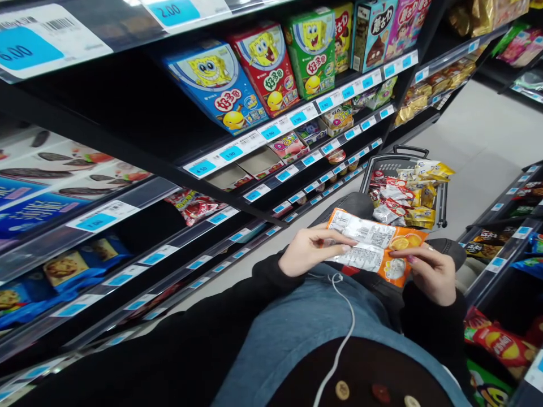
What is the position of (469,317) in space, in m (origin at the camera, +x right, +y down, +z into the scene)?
(0.591, 0.484, 0.393)

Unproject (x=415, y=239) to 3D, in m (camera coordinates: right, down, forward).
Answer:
(0.195, 0.070, 0.206)

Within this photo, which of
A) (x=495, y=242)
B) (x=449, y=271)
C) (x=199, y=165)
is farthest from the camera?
(x=495, y=242)

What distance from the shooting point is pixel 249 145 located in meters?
0.434

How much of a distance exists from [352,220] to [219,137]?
0.340m

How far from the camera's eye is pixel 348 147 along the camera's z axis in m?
0.745

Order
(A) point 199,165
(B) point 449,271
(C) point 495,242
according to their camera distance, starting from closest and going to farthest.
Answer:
(B) point 449,271, (A) point 199,165, (C) point 495,242

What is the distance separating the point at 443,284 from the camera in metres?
0.163

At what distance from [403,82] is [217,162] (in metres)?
0.710

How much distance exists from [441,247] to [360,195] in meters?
0.316

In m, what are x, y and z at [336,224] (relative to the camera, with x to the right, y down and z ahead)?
(0.092, 0.042, 0.256)

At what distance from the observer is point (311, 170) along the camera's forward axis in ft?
2.896

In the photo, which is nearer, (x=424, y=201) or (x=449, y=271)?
(x=449, y=271)

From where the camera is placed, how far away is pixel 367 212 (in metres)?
0.509

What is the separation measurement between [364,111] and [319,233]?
680 millimetres

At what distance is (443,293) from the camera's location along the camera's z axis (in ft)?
0.540

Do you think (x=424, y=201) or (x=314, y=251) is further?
(x=424, y=201)

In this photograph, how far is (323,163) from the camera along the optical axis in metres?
0.863

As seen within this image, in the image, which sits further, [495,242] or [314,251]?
[495,242]

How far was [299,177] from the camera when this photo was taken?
865mm

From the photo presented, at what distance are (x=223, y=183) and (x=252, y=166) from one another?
11.5cm

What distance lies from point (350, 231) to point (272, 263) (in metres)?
0.117

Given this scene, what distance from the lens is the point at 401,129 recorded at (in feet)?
2.963
